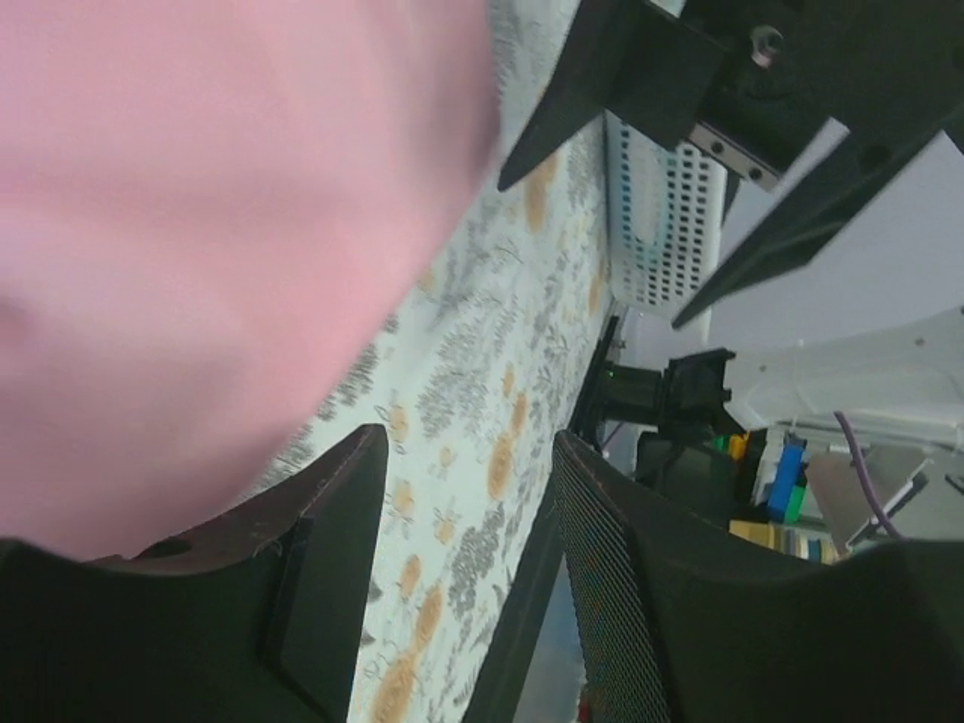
How long is a straight line from the fingertips to the pink cloth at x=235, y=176? [metres] Answer in a sentence.
From the end effector fingertips to the pink cloth it is 0.09 metres.
